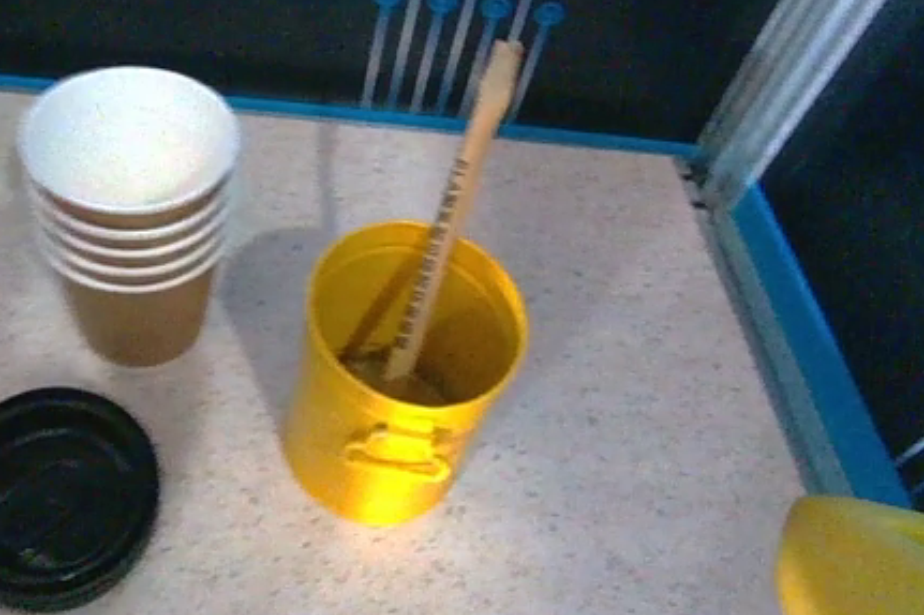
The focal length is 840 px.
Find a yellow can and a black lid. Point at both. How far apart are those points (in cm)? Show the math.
Yellow can: pixel (376, 457), depth ≈ 34.5 cm
Black lid: pixel (48, 500), depth ≈ 35.9 cm
Difference across the image ≈ 14.2 cm
Depth difference = 35.9 − 34.5 = 1.4 cm
Distance = √(difference across the image² + depth difference²) = √(14.2² + 1.4²) = 14.3 cm
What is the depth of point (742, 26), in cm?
57.6
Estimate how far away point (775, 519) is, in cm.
43.2
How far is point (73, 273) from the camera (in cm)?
35.9
